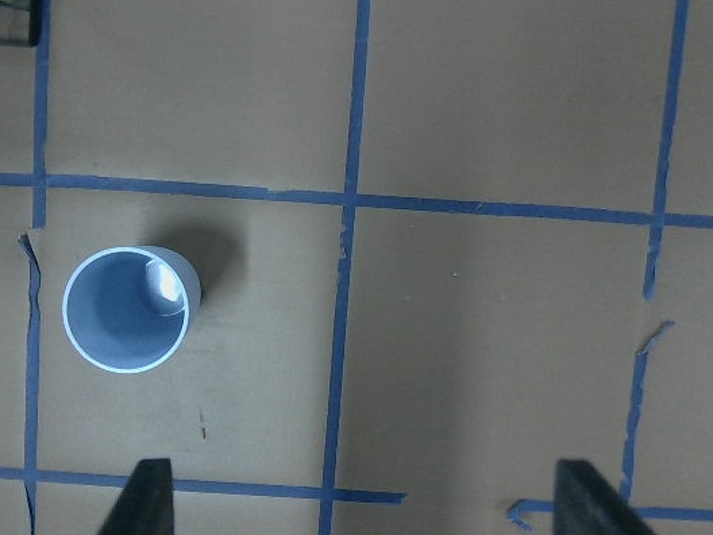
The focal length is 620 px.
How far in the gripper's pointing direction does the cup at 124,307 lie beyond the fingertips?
Around 29.2 centimetres
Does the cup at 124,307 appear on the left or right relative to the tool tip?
Left
